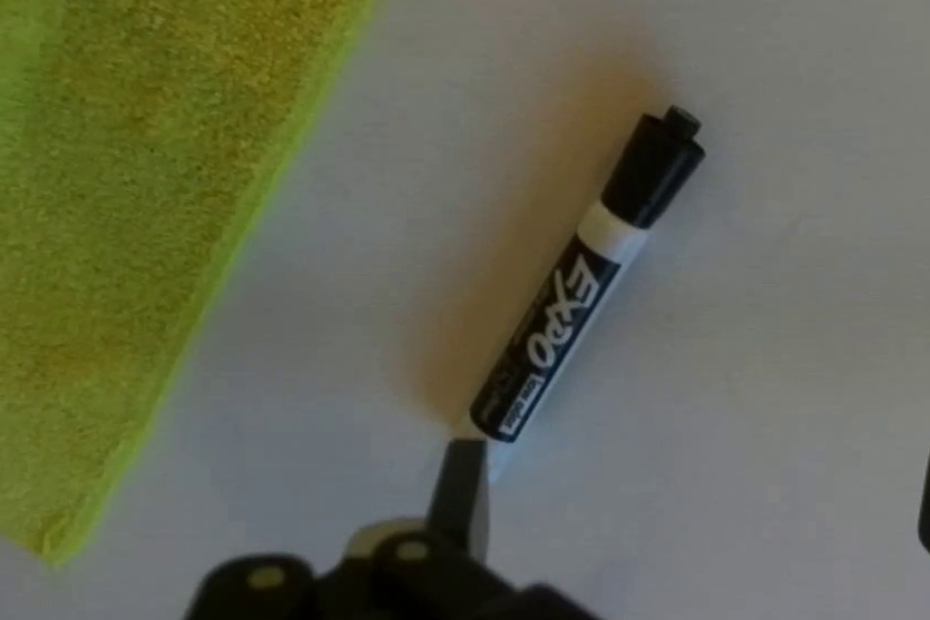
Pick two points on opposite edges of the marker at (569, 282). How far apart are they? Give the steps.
True size ≈ 1.6 cm
Opposite edges: (550, 270), (602, 303)
Size in pixels = √((602 − 550)² + (303 − 270)²) = 62 px
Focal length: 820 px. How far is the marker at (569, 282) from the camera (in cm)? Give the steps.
Distance from the camera = focal length × true size / size in pixels = 820 × 1.6 / 62 = 21.2 cm
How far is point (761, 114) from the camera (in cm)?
20.3
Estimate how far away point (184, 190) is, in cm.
23.8
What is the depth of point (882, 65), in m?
0.19
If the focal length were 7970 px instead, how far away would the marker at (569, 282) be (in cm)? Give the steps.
Distance from the camera = focal length × true size / size in pixels = 7970 × 1.6 / 62 = 205.7 cm
